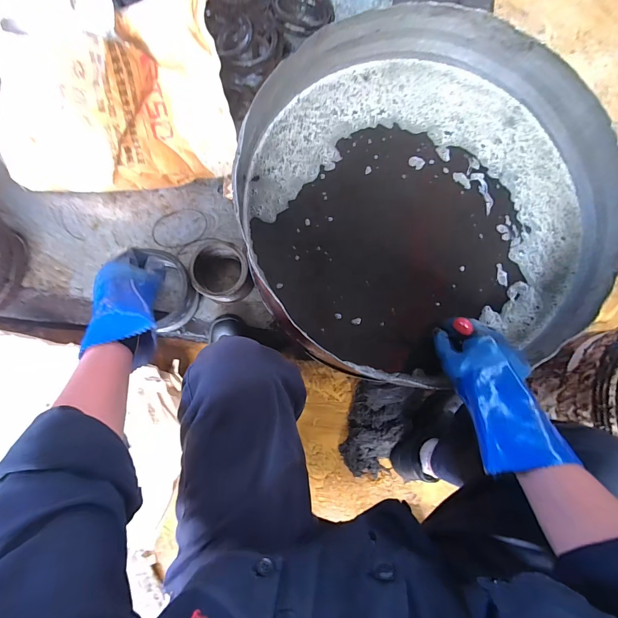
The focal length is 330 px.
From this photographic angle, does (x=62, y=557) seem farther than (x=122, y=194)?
No

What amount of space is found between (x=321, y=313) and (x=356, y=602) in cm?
35.3

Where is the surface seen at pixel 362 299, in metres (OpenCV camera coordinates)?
(0.083, -0.013, 0.529)

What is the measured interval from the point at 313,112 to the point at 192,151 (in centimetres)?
32.7

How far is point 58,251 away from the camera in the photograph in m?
0.734

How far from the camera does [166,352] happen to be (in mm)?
752

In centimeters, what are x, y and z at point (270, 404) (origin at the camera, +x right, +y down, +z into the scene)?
(-4.1, 10.0, 34.1)

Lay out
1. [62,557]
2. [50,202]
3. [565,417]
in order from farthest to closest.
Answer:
[50,202] > [565,417] > [62,557]

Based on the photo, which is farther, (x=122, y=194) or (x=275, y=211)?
(x=122, y=194)

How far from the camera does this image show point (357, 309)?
0.526m

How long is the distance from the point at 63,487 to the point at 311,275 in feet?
1.285

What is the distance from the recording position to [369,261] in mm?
544

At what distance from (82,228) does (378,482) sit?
0.904 meters

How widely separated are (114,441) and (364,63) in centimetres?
67.4

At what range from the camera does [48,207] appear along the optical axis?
29.46 inches

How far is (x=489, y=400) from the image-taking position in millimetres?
397

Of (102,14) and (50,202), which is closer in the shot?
(102,14)

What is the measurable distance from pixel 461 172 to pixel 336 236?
0.239m

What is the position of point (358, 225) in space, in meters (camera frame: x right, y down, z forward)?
(0.079, -0.135, 0.550)

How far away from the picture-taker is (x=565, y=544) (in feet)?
1.035

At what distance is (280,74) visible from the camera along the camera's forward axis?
18.51 inches

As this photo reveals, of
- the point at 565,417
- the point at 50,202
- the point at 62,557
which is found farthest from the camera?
the point at 50,202

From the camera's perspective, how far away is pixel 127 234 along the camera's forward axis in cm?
76.5
